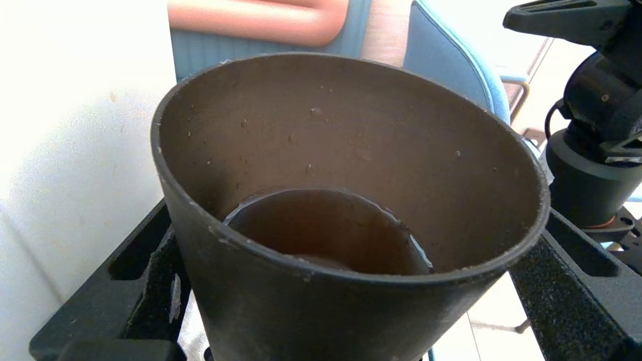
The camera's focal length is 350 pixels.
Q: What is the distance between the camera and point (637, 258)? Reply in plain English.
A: The estimated depth of point (637, 258) from the camera is 13.6 inches.
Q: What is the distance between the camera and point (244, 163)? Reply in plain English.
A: The estimated depth of point (244, 163) from the camera is 4.5 inches.
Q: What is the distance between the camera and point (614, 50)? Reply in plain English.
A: The estimated depth of point (614, 50) from the camera is 10.1 inches.
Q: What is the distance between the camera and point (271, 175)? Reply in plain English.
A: The estimated depth of point (271, 175) from the camera is 4.8 inches.
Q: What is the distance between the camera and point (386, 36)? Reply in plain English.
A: The estimated depth of point (386, 36) from the camera is 39.9 inches.
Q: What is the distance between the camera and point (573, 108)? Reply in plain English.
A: The estimated depth of point (573, 108) from the camera is 12.6 inches.
